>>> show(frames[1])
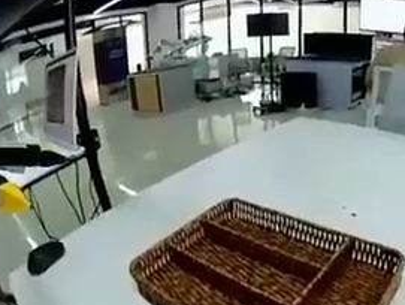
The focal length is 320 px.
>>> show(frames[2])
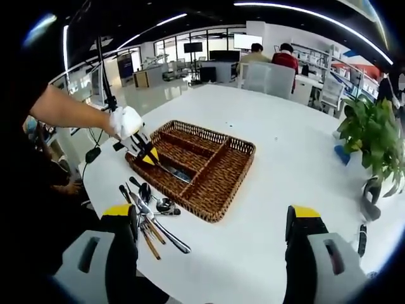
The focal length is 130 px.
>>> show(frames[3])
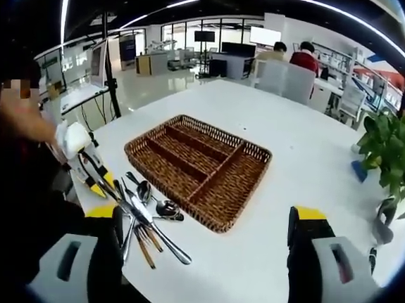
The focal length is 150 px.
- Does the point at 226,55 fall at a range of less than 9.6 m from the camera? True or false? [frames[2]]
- True.
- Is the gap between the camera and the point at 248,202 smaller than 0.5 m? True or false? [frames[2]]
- True.
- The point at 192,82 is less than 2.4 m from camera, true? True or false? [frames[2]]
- False.
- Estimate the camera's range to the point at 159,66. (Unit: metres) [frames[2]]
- 4.21 m.
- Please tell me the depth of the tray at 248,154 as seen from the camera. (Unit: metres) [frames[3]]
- 0.43 m.
